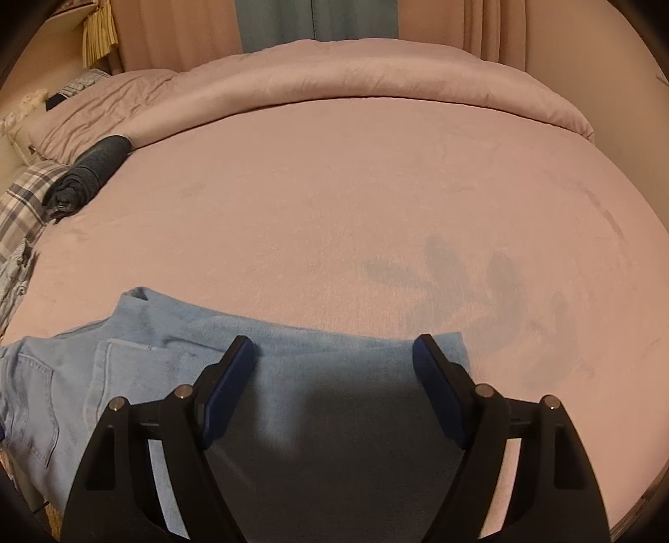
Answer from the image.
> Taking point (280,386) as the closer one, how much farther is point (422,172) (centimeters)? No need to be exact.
12cm
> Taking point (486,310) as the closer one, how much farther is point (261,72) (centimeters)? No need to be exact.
27cm
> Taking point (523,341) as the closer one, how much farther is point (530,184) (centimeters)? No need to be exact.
9cm
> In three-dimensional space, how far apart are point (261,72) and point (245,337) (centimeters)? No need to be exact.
56cm
